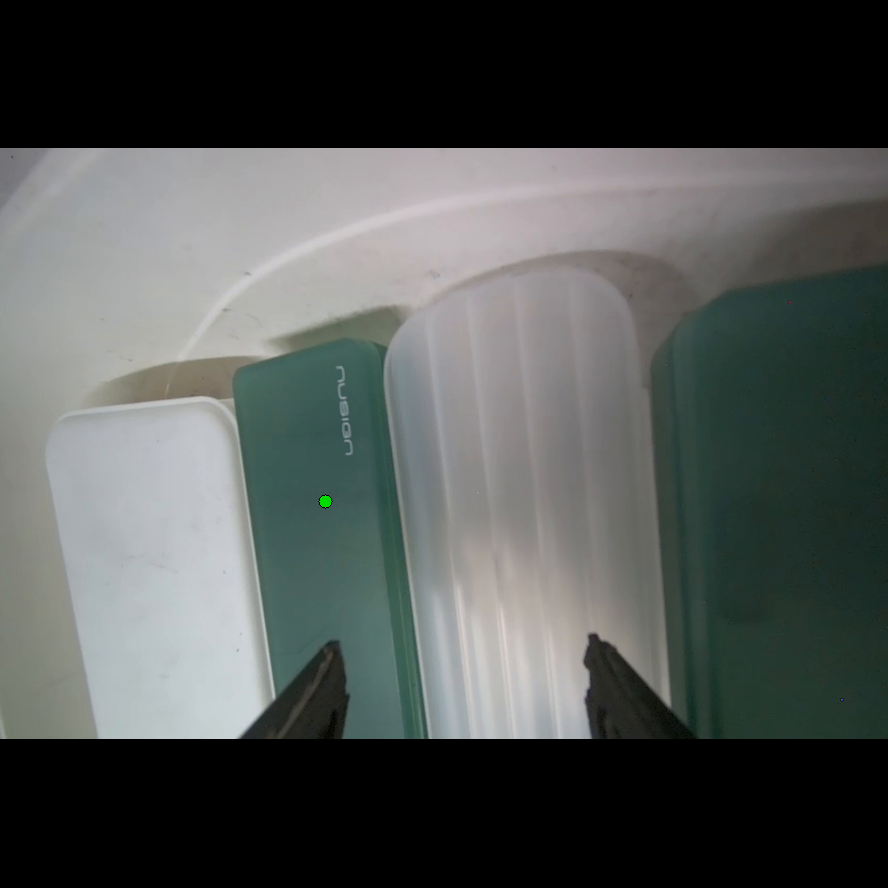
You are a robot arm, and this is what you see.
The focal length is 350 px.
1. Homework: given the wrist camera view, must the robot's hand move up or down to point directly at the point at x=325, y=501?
up
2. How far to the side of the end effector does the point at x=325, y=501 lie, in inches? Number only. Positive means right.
-2.0
